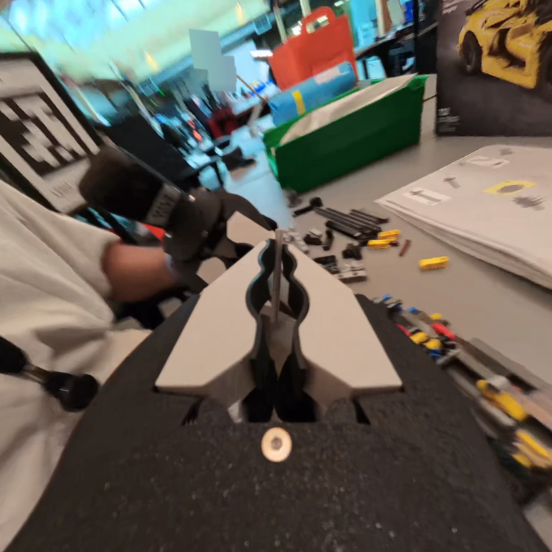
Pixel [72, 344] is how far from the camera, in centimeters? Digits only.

26.0

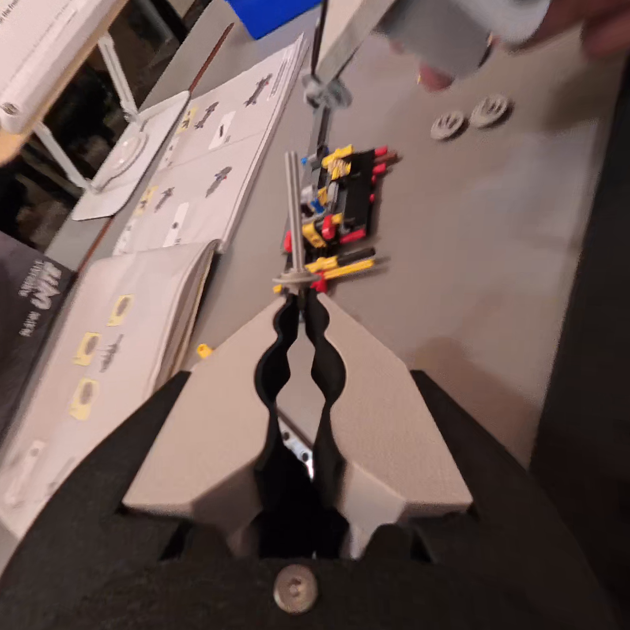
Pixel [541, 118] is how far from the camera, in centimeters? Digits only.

20.4

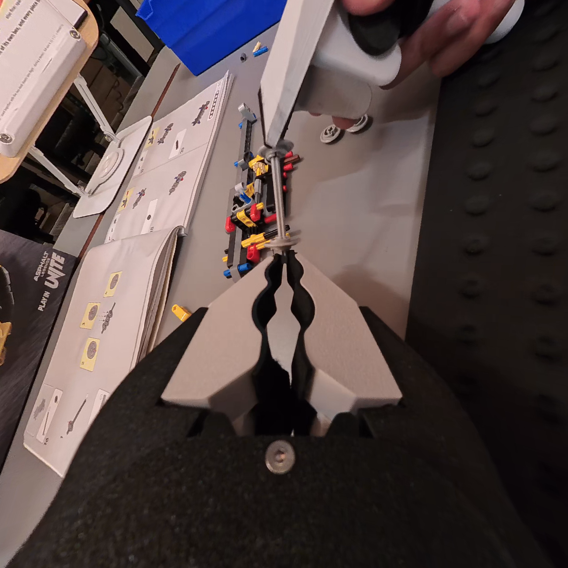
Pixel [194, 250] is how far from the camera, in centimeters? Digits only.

26.3

